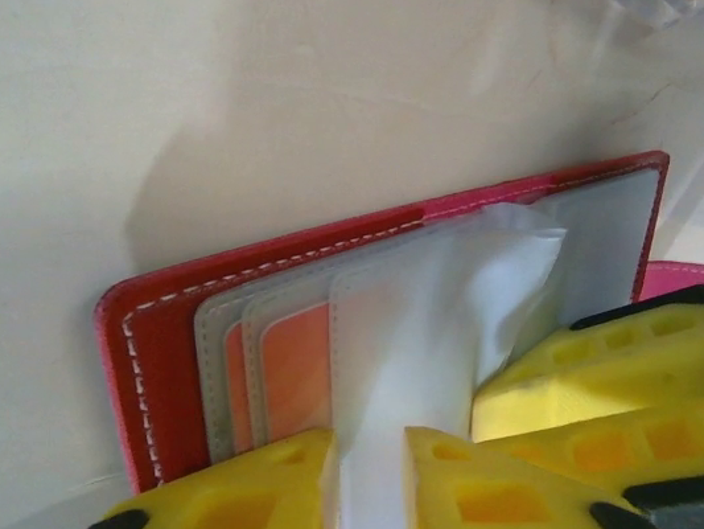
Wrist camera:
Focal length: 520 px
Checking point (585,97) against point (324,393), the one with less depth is point (324,393).
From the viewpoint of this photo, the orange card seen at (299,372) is 3.4 inches away.
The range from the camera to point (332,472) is 3.4 inches.
